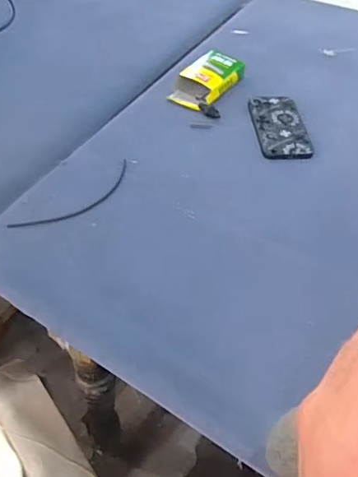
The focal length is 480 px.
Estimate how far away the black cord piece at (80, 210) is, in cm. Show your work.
Opposite edges: (7, 228), (128, 162)
Physical span parallel to the image plane ≈ 21.1 cm
Apparent span = √((128 − 7)² + (228 − 162)²) = 138 px
Depth = focal length × physical span / apparent span = 480 × 21.1 / 138 = 73.4 cm
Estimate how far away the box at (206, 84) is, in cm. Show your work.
Opposite edges: (177, 104), (232, 57)
Physical span parallel to the image plane ≈ 13.2 cm
Apparent span = √((232 − 177)² + (104 − 57)²) = 72 px
Depth = focal length × physical span / apparent span = 480 × 13.2 / 72 = 88.0 cm
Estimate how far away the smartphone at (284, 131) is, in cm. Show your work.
Opposite edges: (249, 100), (313, 155)
Physical span parallel to the image plane ≈ 14.2 cm
Apparent span = √((313 − 249)² + (155 − 100)²) = 84 px
Depth = focal length × physical span / apparent span = 480 × 14.2 / 84 = 81.1 cm
